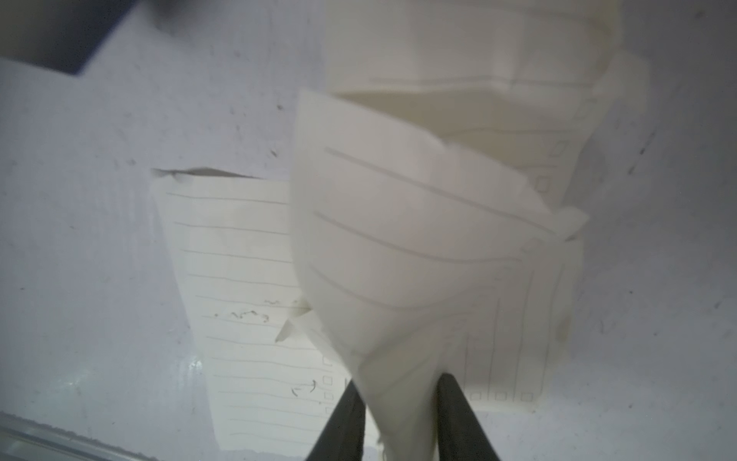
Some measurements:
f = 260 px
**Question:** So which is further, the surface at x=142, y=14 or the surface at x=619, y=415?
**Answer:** The surface at x=619, y=415.

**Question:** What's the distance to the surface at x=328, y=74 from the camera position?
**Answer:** Approx. 7.3 cm.

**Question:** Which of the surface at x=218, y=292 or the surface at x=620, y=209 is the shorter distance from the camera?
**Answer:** The surface at x=620, y=209.

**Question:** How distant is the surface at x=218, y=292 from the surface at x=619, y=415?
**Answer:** Approx. 17.4 cm.

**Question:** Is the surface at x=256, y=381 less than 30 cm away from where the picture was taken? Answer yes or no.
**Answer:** Yes.

